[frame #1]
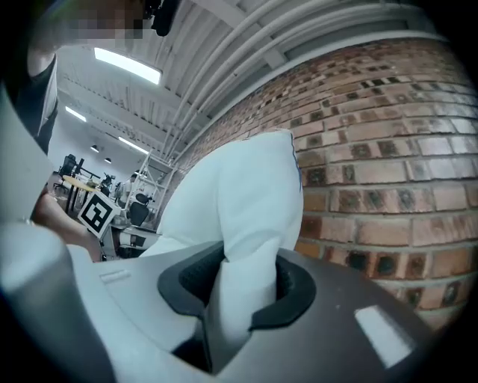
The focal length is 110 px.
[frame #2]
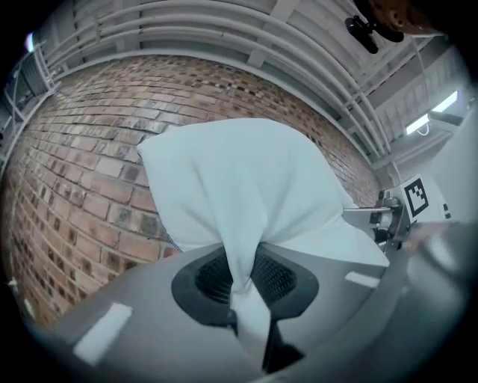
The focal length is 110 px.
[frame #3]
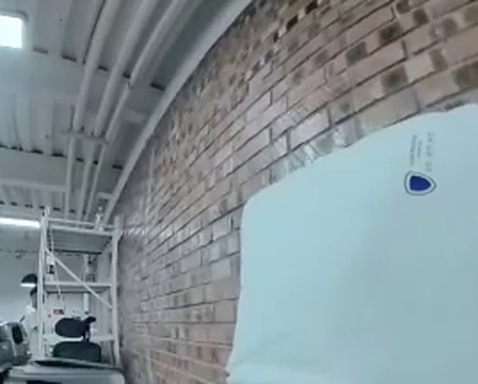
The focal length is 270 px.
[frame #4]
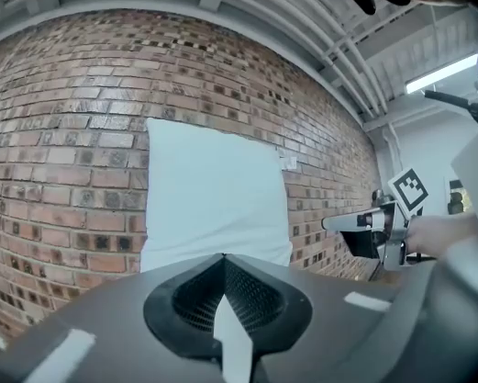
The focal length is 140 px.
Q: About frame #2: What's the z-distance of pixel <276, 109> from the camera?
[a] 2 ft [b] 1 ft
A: [a] 2 ft
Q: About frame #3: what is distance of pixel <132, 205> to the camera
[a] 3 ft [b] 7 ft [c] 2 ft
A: [b] 7 ft
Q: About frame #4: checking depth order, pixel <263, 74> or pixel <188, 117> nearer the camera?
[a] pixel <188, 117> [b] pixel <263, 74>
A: [a] pixel <188, 117>
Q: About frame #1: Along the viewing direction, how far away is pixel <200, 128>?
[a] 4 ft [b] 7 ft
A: [b] 7 ft
